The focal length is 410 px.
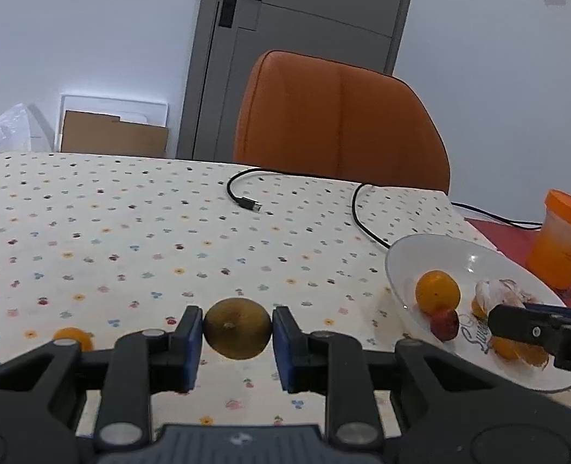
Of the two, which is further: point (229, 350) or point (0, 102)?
point (0, 102)

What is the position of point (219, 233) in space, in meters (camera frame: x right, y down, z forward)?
(-0.060, 0.001, 0.361)

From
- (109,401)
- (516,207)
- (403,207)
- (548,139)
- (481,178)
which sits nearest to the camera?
(109,401)

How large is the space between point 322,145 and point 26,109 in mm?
1248

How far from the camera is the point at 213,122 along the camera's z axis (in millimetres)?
1643

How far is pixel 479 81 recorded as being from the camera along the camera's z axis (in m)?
1.177

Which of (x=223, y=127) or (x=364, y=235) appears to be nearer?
(x=364, y=235)

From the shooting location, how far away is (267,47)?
5.046 ft

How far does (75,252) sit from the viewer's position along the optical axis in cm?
28.6

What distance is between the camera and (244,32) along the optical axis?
1.485 metres

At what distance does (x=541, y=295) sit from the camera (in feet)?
1.122

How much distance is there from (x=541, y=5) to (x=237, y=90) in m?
1.214

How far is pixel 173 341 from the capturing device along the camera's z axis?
4.29 inches

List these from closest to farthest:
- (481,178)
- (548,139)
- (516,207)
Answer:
(548,139) → (516,207) → (481,178)

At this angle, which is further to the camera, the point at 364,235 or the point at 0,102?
the point at 0,102

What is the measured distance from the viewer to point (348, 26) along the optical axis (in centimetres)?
156.6

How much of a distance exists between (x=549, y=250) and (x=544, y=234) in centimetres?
2.5

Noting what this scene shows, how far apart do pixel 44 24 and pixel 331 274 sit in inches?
63.00

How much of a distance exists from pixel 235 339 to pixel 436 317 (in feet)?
0.659

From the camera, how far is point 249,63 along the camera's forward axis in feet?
5.102

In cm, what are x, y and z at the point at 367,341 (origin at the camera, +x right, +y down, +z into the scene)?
(6.0, 7.8, 28.2)

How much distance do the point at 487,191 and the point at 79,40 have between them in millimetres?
1600

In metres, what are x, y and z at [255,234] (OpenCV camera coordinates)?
(-0.028, 0.003, 0.378)
